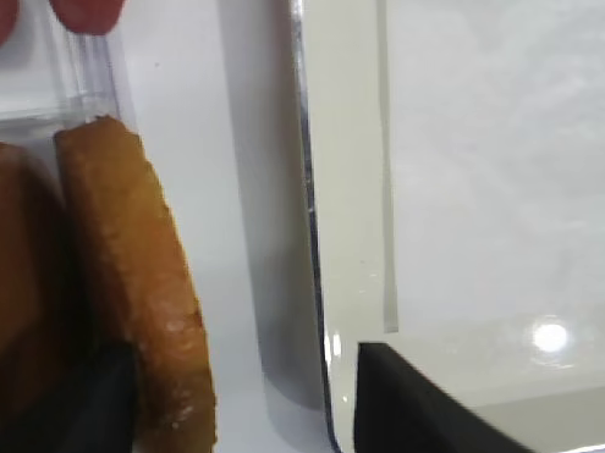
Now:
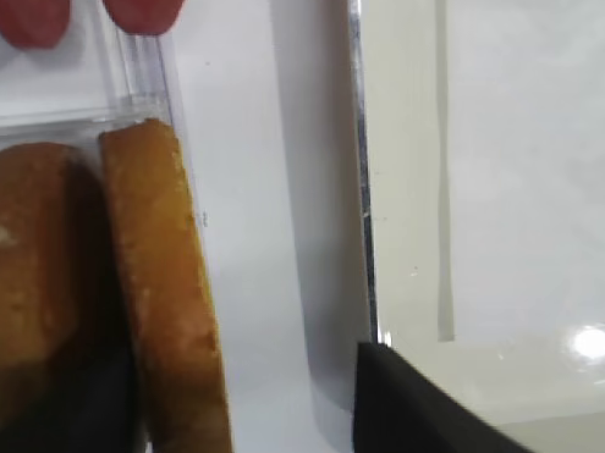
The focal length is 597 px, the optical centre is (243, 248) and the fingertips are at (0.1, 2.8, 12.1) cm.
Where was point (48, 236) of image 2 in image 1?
out of view
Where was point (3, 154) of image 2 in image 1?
out of view
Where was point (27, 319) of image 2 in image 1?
out of view
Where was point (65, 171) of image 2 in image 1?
[4, 169]
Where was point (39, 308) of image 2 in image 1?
out of view
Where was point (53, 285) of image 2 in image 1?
out of view
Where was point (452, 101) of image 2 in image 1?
[394, 100]
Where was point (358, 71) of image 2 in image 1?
[301, 71]
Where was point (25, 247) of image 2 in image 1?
out of view
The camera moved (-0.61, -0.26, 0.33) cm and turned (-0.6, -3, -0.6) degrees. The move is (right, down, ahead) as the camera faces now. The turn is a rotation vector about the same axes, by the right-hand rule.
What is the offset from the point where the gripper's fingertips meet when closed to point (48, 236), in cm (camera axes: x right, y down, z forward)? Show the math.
Same point in image 1: out of view, so can't triangulate
Depth by eye ≈ 12.5 cm
Right of the camera = (x − centre x) × depth / focal length = (48 − 243) × 12.5 / 597 = -4.1 cm
Down from the camera = (y − centre y) × depth / focal length = (236 − 248) × 12.5 / 597 = -0.3 cm
Offset = (right, down, depth) − fingertips = (-4.1, -0.3, 12.5) − (0.1, 2.8, 12.1) = (-4.2, -3.1, 0.4) cm
Between the fingers? no
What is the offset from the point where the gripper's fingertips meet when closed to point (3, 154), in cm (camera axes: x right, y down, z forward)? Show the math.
Same point in image 1: out of view, so can't triangulate
Depth by eye ≈ 14.1 cm
Right of the camera = (x − centre x) × depth / focal length = (3 − 243) × 14.1 / 597 = -5.7 cm
Down from the camera = (y − centre y) × depth / focal length = (154 − 248) × 14.1 / 597 = -2.2 cm
Offset = (right, down, depth) − fingertips = (-5.7, -2.2, 14.1) − (0.1, 2.8, 12.1) = (-5.8, -5.0, 2.0) cm
Between the fingers? no
